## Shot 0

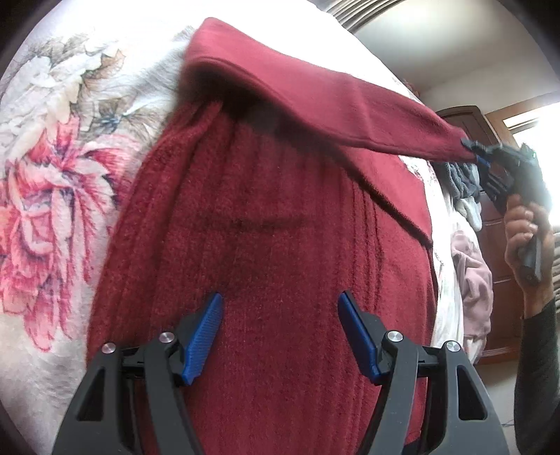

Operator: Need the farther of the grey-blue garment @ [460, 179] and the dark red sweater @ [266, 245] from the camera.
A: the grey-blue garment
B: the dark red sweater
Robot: A: the grey-blue garment
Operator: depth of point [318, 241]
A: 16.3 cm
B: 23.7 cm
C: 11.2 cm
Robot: A: 16.3 cm
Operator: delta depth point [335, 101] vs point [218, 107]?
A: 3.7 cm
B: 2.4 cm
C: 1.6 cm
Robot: A: 3.7 cm
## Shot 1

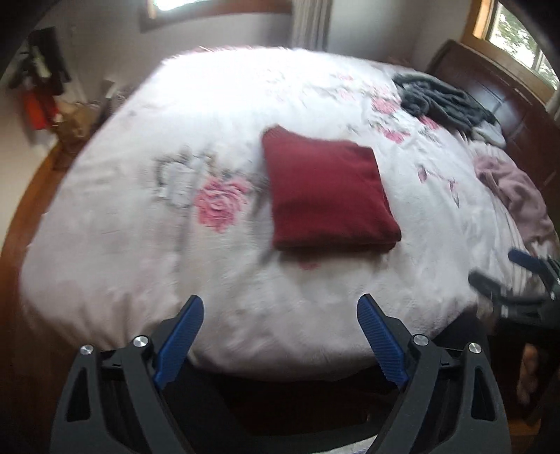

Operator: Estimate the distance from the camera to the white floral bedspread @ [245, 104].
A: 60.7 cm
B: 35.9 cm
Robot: A: 60.7 cm
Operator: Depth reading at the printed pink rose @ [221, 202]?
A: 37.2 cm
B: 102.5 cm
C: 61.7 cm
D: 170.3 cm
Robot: A: 37.2 cm
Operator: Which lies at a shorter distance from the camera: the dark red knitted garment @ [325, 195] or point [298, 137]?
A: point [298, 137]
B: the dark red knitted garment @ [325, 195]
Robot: B: the dark red knitted garment @ [325, 195]
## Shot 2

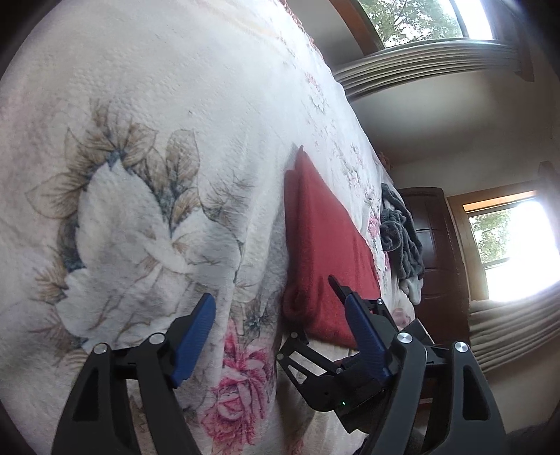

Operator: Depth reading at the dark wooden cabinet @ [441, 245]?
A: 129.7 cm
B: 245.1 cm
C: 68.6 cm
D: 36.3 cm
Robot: A: 129.7 cm
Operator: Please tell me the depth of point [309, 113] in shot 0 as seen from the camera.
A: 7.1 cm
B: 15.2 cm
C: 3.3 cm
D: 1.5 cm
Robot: B: 15.2 cm
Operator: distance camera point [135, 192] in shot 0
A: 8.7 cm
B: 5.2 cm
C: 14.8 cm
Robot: A: 8.7 cm
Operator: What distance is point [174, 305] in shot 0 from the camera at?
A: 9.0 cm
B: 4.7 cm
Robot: A: 9.0 cm
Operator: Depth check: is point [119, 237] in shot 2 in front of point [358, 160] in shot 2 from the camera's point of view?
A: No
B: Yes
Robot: B: Yes
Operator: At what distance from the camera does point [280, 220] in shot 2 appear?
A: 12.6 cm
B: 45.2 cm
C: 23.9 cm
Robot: C: 23.9 cm
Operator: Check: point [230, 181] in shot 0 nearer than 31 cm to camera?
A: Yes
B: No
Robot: A: Yes
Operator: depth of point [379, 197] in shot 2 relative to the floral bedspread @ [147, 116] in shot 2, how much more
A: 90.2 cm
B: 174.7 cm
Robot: A: 90.2 cm
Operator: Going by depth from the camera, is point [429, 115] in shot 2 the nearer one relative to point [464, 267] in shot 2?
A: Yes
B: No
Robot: B: No
